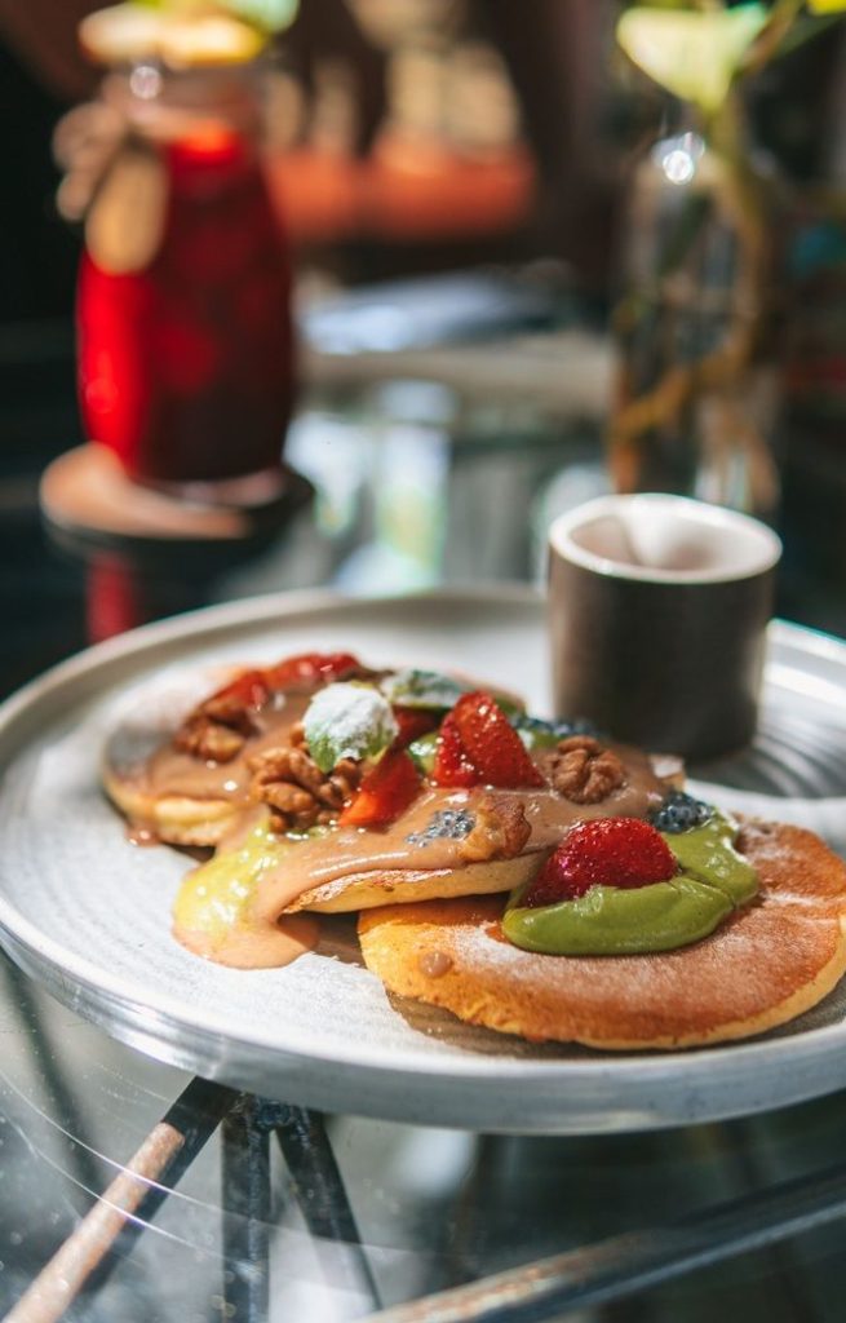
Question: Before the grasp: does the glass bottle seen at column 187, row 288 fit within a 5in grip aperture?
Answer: yes

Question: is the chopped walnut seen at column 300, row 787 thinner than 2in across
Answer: yes

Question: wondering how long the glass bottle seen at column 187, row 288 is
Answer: 6in

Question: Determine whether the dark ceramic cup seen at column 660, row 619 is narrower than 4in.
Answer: yes

